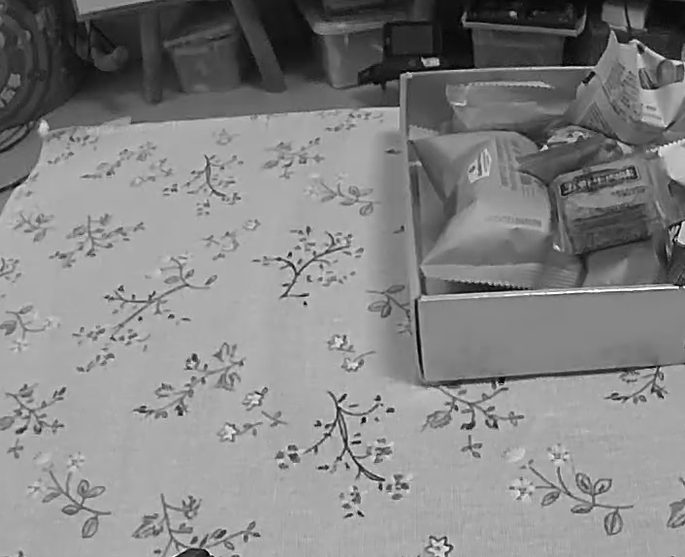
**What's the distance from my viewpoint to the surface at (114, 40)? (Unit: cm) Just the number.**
119.2

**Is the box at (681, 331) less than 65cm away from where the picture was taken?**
yes

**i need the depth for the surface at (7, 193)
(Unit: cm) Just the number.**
109.8

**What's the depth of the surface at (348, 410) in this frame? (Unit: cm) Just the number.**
28.7

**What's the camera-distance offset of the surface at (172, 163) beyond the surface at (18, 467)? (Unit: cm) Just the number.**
16.0

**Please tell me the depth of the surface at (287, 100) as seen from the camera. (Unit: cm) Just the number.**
116.1

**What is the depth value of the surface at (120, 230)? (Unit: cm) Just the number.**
40.4

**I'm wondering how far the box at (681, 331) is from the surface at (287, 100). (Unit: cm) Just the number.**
97.8

